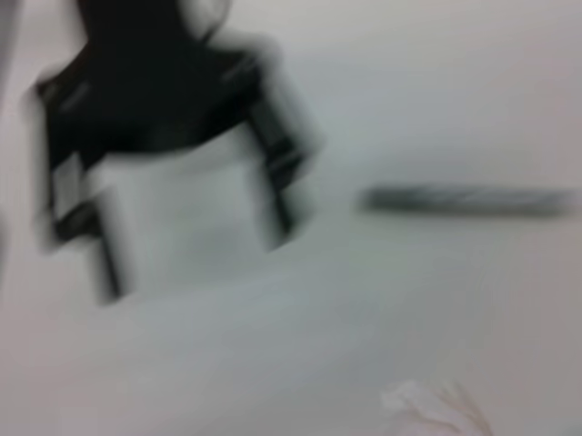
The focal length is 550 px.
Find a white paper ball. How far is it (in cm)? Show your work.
Pixel: (428, 409)
Edge pixels: (382, 408), (478, 408)
Size in pixels = 478 - 382 = 96 px
Real size ≈ 4.3 cm
Distance from the camera = focal length · real size / size in pixels = 550 · 4.3 / 96 = 24.6 cm
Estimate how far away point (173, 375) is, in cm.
27.7
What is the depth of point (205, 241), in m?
0.317
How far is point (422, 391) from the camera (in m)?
0.259
